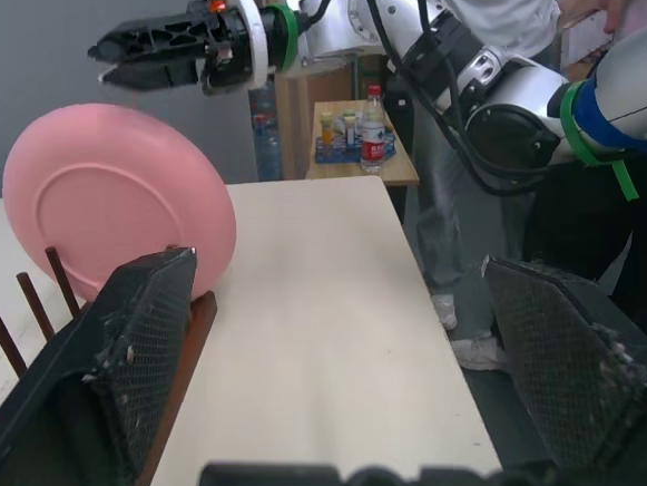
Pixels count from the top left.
[request] Compute the depth of pixel x=600, y=84 in camera coordinates. Use meters.
[reply] 0.270
[request] Estimate depth: pixel x=209, y=467. Use meters.
[reply] 0.050
[request] If you measured from the camera, how much farther would pixel x=123, y=71 be than pixel x=552, y=445 (meters)?
[reply] 0.198
[request] I'm trying to figure out if pixel x=205, y=8 or pixel x=300, y=362 is closer to the camera. Which?
[reply] pixel x=205, y=8
[request] What is the distance between the camera and pixel x=33, y=253 (meters)?
[reply] 0.332
